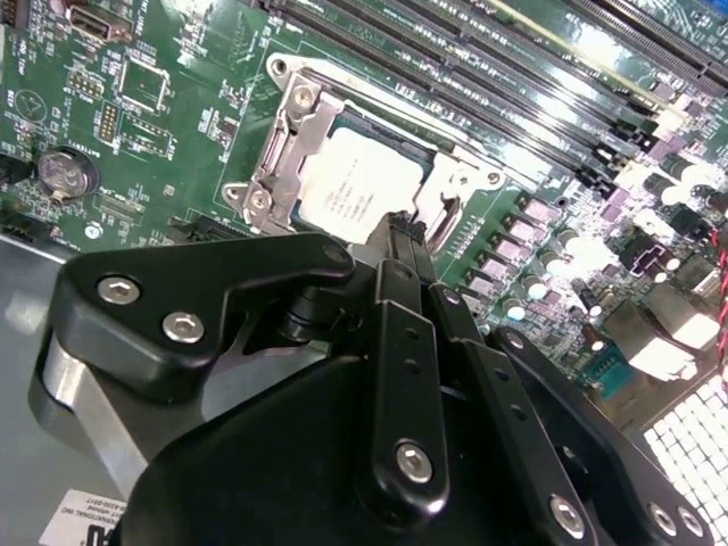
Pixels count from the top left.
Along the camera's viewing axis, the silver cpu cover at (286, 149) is 18 cm out.
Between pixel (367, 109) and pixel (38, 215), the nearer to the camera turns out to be pixel (367, 109).
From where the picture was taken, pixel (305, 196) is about 18 cm away.
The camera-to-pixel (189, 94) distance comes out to 17 cm.
